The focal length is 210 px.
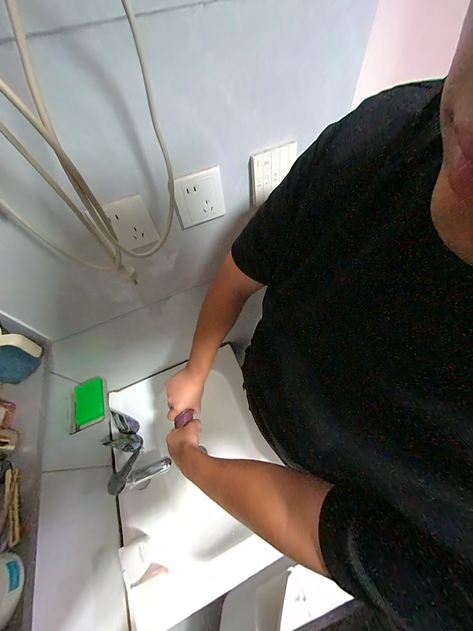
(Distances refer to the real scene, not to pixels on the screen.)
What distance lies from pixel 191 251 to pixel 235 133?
0.22 m

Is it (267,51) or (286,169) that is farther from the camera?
(286,169)

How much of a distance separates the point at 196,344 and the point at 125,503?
501 millimetres

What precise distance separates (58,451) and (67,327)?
1.096ft

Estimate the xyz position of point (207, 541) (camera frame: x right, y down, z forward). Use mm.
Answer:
(-79, 611, 580)

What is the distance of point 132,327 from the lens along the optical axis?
22.74 inches

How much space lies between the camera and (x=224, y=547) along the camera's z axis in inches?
22.28

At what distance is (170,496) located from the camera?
2.114 ft

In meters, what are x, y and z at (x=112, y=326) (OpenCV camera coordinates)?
(-0.312, 0.028, 0.539)

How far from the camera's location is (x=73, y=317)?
18.33 inches

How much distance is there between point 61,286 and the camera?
0.40 metres

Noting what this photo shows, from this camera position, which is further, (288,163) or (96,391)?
(96,391)

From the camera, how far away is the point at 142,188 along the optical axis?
0.34 metres

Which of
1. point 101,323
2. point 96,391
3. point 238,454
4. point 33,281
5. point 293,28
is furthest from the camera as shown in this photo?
point 238,454

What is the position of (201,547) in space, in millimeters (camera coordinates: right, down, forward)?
(-93, 618, 571)

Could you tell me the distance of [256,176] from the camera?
15.24 inches

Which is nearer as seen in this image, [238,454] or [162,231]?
[162,231]

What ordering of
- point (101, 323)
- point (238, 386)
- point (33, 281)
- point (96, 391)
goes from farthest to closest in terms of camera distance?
point (238, 386), point (96, 391), point (101, 323), point (33, 281)

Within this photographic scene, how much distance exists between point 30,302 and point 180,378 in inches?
13.33

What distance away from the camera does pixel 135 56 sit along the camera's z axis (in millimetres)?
279

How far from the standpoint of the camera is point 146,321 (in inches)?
23.02

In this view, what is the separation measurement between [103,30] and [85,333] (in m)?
0.50

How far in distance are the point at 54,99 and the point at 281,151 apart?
1.035 feet
